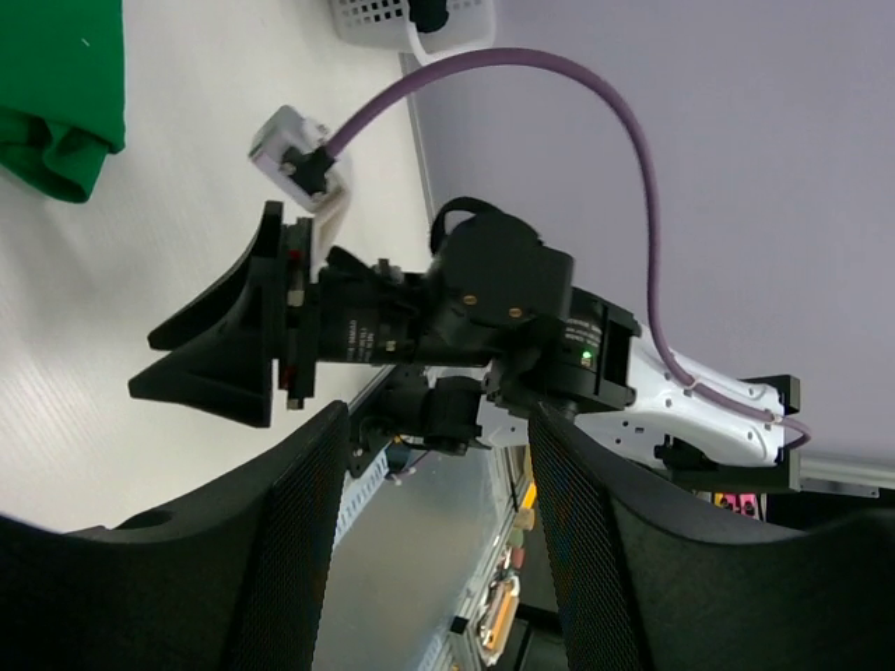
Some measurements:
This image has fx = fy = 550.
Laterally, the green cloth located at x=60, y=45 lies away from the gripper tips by 217 mm left.
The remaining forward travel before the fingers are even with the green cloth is 249 mm.
